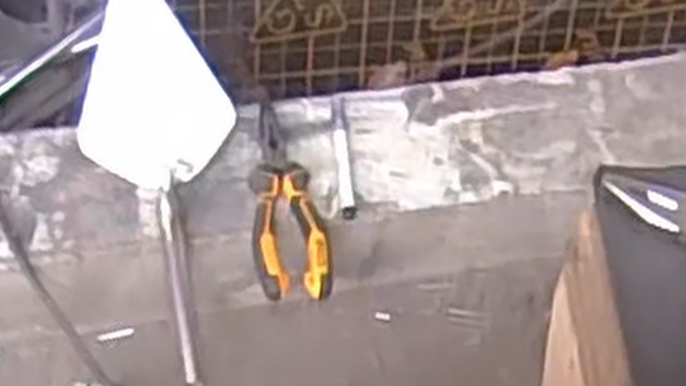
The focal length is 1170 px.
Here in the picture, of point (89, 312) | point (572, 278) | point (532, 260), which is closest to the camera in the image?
point (572, 278)

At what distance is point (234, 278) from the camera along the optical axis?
37.30 inches

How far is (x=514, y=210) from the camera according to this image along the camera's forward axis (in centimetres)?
98.2

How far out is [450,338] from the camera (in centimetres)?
98.1

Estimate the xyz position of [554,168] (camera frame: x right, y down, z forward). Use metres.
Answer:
(0.174, -0.021, 0.999)

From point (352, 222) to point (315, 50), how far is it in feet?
0.72

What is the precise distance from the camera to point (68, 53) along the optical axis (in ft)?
4.02

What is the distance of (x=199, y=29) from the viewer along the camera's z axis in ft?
3.45

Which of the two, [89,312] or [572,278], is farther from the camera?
[89,312]

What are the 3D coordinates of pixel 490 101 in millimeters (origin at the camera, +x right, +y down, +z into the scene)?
(128, -80, 1049)

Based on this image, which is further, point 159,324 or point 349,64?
point 349,64

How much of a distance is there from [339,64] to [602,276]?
19.67 inches

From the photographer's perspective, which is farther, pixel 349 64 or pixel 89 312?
pixel 349 64

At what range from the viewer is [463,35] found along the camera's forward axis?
113.3cm

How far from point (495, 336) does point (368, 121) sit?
209 mm

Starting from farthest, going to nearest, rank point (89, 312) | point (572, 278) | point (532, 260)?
point (532, 260)
point (89, 312)
point (572, 278)

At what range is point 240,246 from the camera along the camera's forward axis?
3.073 feet

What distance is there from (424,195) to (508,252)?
107 mm

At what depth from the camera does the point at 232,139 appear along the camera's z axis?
0.96 metres

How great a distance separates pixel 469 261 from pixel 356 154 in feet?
0.45

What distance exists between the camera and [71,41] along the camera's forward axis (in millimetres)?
1229

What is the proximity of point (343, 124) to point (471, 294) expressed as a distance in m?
0.18

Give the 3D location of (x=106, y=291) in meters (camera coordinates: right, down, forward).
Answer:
(-0.187, 0.078, 0.918)
